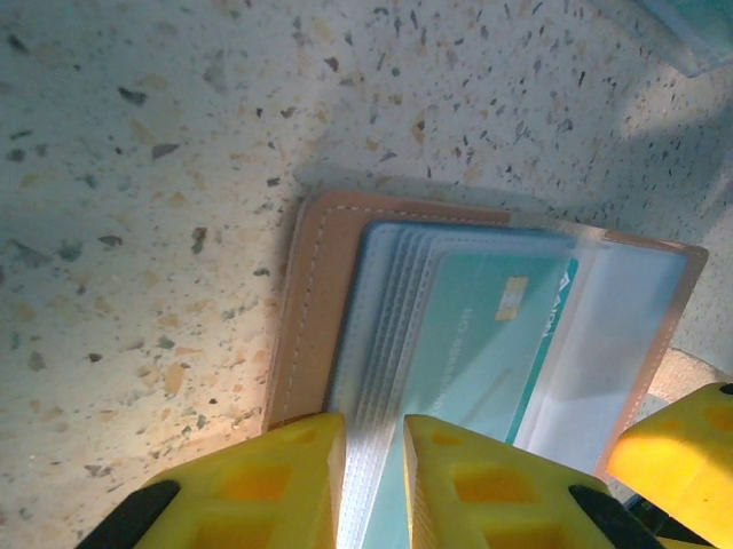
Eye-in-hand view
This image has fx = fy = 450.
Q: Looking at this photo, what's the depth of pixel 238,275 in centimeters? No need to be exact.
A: 8 cm.
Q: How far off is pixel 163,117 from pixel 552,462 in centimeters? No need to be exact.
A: 8 cm.
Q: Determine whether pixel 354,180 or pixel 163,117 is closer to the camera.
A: Pixel 163,117.
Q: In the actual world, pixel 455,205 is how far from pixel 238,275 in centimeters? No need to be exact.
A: 5 cm.
